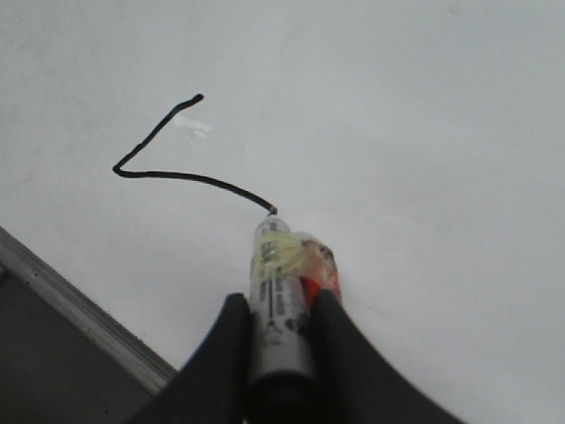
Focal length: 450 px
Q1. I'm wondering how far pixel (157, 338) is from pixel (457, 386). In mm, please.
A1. approx. 147 millimetres

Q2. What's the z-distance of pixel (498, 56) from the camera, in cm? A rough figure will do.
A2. approx. 16 centimetres

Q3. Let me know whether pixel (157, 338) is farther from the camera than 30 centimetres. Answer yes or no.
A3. no

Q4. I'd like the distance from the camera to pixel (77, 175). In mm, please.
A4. approx. 255 millimetres

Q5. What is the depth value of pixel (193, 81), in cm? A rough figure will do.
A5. approx. 22 centimetres

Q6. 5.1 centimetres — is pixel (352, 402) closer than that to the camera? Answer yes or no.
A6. no

